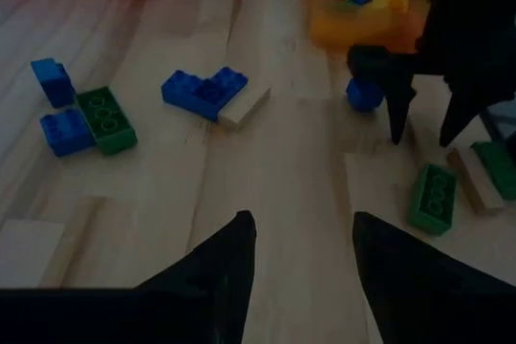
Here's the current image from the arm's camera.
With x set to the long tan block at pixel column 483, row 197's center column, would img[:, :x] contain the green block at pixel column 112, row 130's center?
yes
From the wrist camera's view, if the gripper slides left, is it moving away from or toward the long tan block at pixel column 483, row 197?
away from
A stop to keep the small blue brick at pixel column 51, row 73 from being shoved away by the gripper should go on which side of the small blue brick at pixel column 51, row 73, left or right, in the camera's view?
left
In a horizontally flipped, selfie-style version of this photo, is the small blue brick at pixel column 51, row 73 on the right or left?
right
